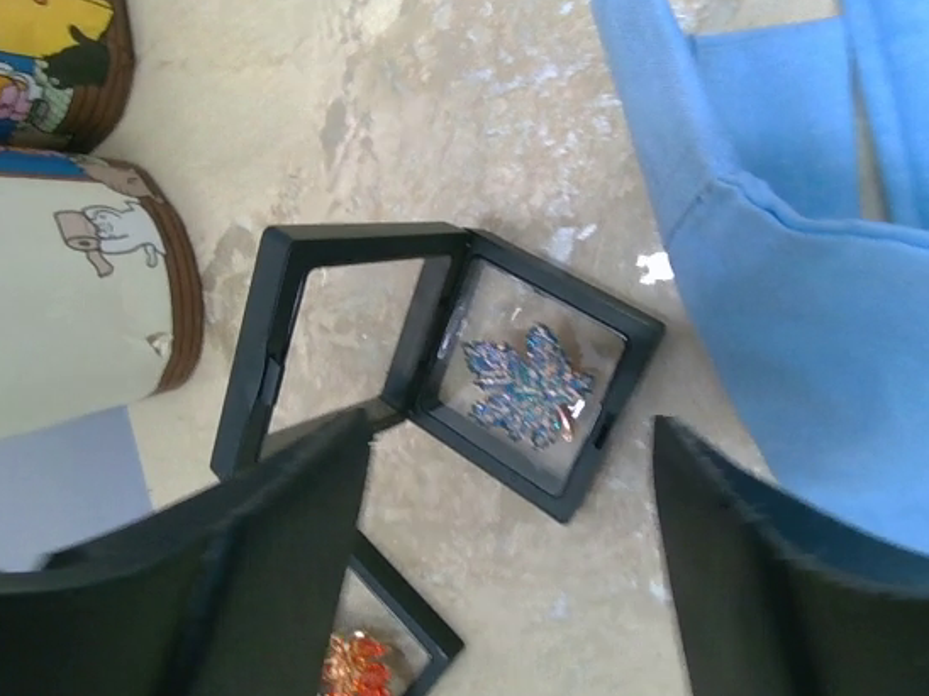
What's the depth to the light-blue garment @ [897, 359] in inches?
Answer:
5.0 inches
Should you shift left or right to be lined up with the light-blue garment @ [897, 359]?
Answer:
right
